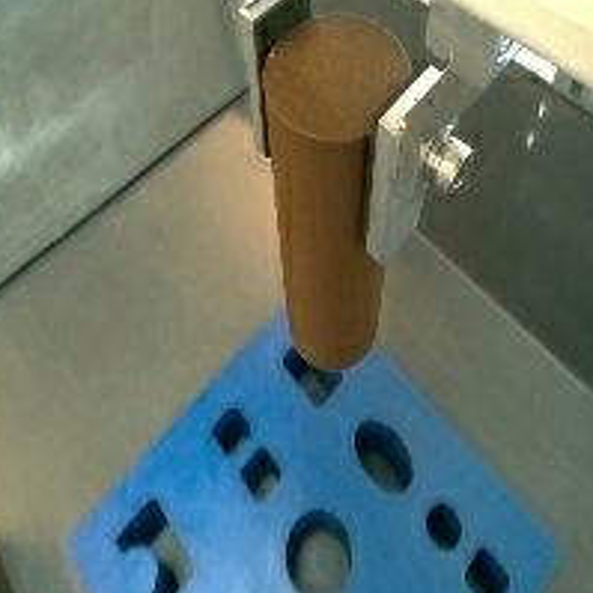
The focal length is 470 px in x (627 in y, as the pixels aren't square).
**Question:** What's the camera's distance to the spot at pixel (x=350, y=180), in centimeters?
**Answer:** 12.2 cm

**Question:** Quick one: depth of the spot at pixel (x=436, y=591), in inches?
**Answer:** 11.4 in

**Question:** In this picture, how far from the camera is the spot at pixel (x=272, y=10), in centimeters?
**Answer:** 12.6 cm

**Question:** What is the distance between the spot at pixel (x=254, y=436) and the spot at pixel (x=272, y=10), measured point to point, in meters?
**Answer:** 0.251 m

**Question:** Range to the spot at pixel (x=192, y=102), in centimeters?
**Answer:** 53.9 cm

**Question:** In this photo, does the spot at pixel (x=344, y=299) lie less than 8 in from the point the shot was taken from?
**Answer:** yes

